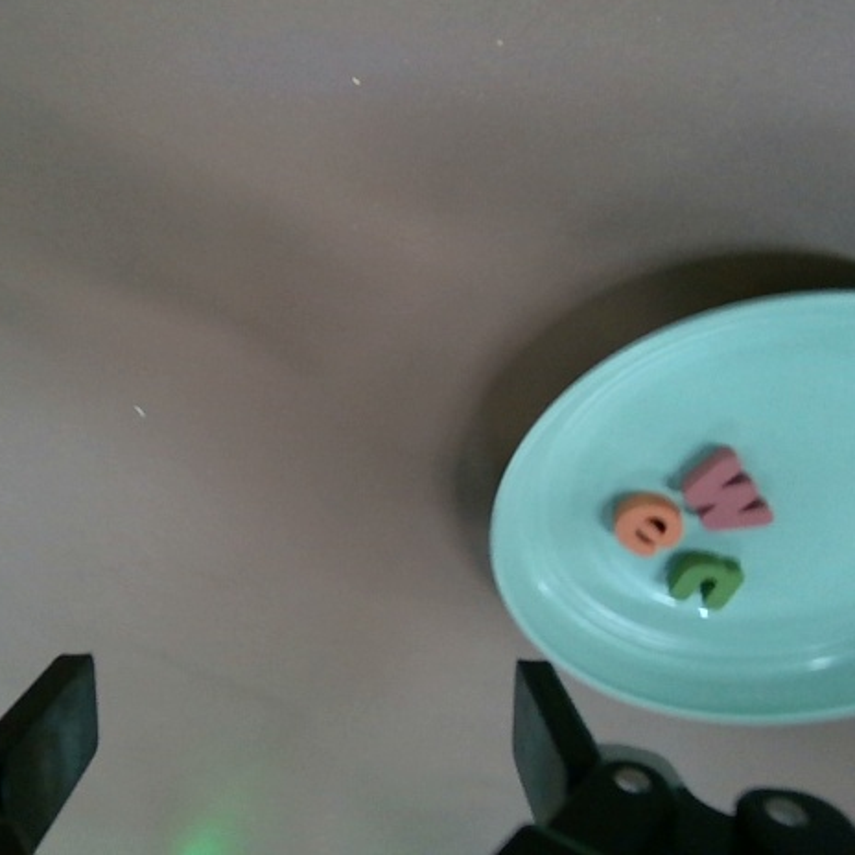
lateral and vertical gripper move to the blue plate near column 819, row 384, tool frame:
16.6 cm to the right, 6.1 cm up
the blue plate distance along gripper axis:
8.0 cm
